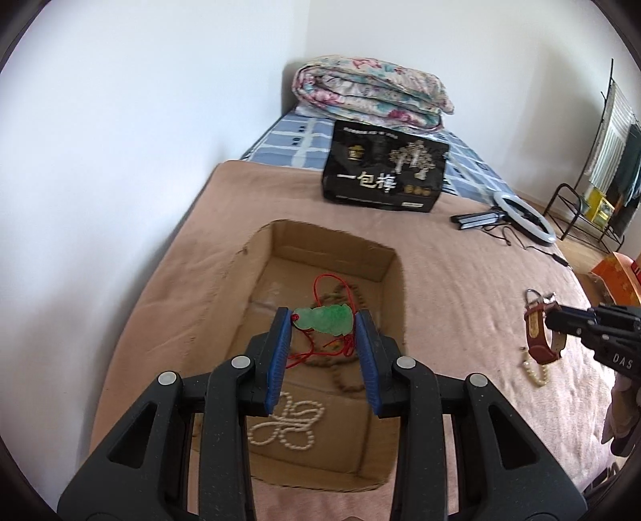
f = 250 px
The distance from the camera to point column 305, row 353 is 23.9 centimeters.
Along the camera's viewing axis, point column 162, row 209 is 31.6 centimeters out.
Between point column 487, row 230 and point column 393, row 246, the greater distance from the camera belongs to point column 487, row 230.
When point column 455, row 307 and point column 346, row 383 are compared by camera distance, the farther is point column 455, row 307.
